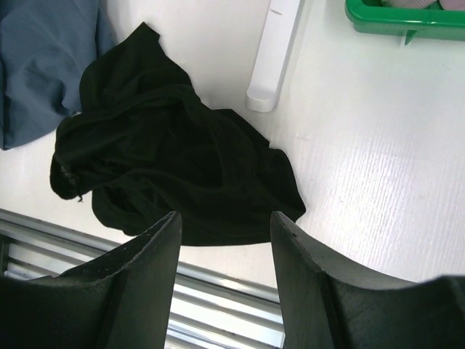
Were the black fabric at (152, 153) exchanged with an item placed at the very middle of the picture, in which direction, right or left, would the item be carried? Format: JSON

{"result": "left"}

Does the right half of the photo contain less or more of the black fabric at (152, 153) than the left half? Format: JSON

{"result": "less"}

